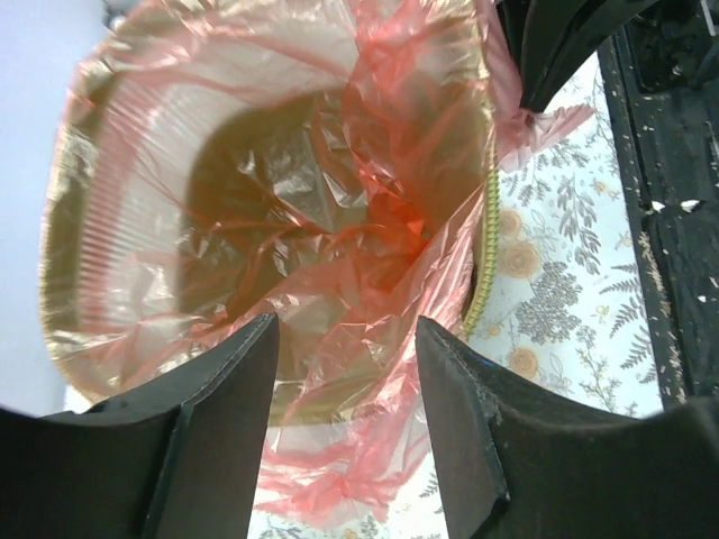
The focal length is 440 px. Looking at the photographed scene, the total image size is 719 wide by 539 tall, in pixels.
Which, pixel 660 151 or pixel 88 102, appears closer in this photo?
pixel 88 102

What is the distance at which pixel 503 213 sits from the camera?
474 mm

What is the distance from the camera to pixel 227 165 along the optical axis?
339 mm

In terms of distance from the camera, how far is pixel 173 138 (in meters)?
0.296

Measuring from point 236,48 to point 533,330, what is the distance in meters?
0.363

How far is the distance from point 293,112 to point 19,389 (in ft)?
1.687

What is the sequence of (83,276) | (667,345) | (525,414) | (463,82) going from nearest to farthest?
(525,414) < (463,82) < (83,276) < (667,345)

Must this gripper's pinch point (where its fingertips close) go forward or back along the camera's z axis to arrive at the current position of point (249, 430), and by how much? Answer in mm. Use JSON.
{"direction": "back", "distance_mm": 37}

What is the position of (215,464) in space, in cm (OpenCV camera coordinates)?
(-2.6, 3.7, 8.4)

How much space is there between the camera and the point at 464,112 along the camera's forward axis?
0.652 ft

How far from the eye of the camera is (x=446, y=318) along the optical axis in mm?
171

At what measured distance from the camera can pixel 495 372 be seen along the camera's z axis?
3.74 inches

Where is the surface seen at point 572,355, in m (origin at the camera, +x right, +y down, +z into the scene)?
(0.215, 0.079, 0.425)

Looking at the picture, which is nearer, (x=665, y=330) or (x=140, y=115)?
(x=140, y=115)

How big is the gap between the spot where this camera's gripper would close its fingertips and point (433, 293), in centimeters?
4.4

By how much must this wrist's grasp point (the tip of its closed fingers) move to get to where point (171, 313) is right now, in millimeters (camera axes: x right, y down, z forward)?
(-107, 6, 115)

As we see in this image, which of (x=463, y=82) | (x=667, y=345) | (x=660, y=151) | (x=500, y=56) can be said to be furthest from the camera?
(x=660, y=151)

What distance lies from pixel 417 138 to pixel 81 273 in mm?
205

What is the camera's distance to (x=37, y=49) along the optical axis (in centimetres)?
63.6

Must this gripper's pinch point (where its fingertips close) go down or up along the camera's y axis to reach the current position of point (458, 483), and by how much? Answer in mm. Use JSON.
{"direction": "down", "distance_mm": 27}

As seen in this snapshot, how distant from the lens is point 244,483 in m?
0.107

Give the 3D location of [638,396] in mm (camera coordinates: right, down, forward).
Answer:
(265, 113, 400)

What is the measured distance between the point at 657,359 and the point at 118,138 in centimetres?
48.0

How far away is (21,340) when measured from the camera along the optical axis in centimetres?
56.3

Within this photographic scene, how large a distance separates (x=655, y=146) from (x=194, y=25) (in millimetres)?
446

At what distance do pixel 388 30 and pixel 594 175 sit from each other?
328 millimetres
